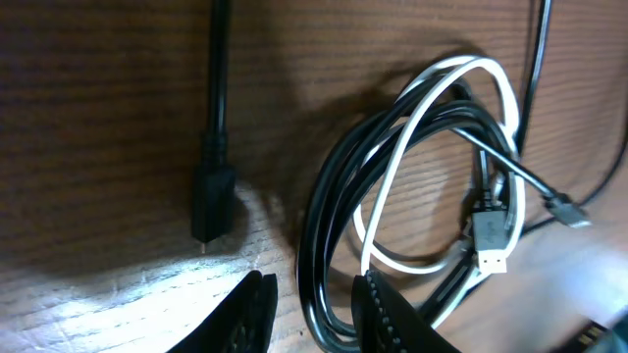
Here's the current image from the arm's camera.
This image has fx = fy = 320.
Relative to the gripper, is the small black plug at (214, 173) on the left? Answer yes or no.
Yes

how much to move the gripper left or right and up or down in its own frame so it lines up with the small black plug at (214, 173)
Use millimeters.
Left by 26mm, up by 35mm.

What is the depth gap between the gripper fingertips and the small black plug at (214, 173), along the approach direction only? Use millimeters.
7mm.

